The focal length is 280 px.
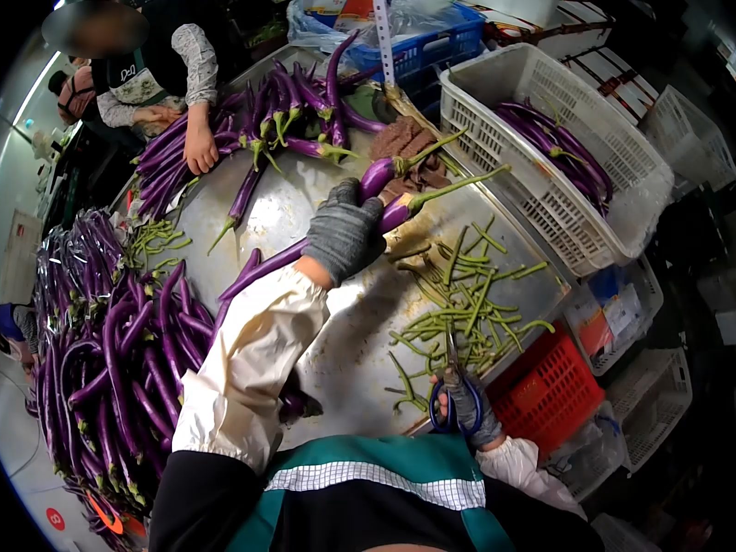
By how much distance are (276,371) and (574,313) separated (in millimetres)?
1090

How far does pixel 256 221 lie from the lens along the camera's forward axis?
56.8cm

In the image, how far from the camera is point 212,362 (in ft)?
0.940

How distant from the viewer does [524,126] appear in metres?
0.685

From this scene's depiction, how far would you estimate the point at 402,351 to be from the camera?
0.466 meters

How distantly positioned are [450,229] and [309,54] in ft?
2.296

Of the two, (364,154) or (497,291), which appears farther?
(364,154)

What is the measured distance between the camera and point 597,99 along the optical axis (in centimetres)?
47.2

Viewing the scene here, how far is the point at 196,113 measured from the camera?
513 millimetres

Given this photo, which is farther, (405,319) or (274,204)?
(274,204)

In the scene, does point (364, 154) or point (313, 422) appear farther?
point (364, 154)

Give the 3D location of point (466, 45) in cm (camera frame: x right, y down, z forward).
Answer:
(27.3, -69.1, 59.4)

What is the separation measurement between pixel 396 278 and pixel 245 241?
327 millimetres

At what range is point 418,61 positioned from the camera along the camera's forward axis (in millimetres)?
593

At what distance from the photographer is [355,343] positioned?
18.98 inches

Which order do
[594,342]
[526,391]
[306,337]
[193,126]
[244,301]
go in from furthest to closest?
[594,342]
[526,391]
[193,126]
[306,337]
[244,301]

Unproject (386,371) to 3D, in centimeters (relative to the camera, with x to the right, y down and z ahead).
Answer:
(3.0, 16.3, 46.3)

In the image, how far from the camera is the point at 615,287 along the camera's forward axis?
0.838 metres

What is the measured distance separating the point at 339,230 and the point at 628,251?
1.765 ft

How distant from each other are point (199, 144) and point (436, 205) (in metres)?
0.574

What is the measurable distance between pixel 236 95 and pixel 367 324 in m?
0.724

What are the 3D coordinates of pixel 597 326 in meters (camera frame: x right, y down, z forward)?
(0.925, 0.205, 0.856)

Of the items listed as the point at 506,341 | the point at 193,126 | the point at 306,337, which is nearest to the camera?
the point at 306,337
